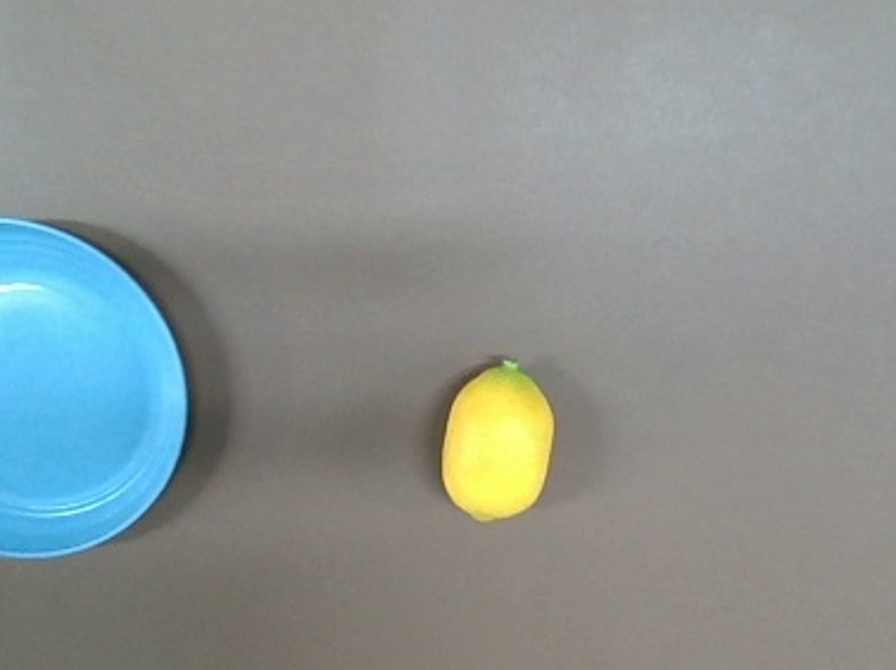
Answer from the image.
[request] Is the width of the lemon above 3 centimetres?
Options: No | Yes
[reply] Yes
[request] Tell me how long the lemon is, end to end.
Options: 1.6 centimetres | 8.8 centimetres | 5.0 centimetres | 2.8 centimetres
[reply] 8.8 centimetres
[request] Work out how far the blue plate near (x=5, y=369) is from the camera's viewpoint.
Options: 12.0 centimetres | 53.3 centimetres | 32.4 centimetres | 19.7 centimetres
[reply] 53.3 centimetres
[request] What's the camera depth reading for the lemon?
Options: 48.9 centimetres | 22.9 centimetres
[reply] 48.9 centimetres
